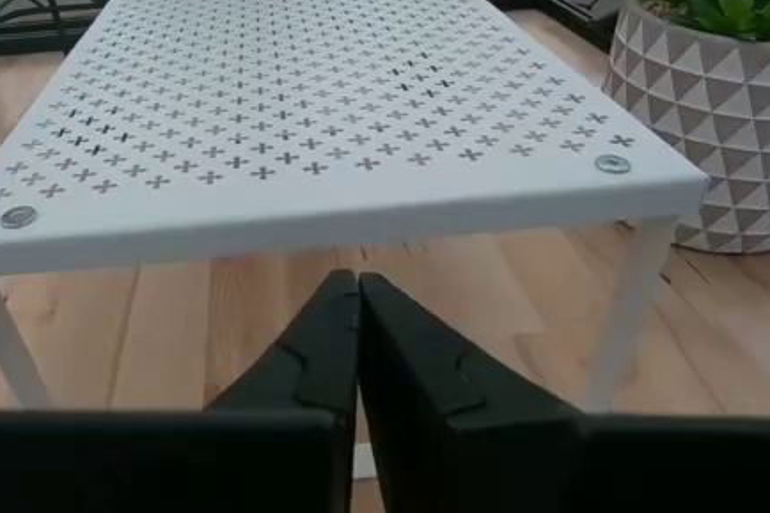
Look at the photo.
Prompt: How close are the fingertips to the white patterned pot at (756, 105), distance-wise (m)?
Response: about 0.285 metres

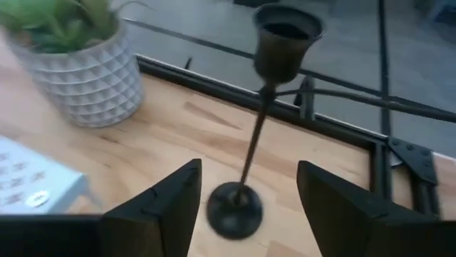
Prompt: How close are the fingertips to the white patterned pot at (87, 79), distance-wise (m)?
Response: about 0.258 metres

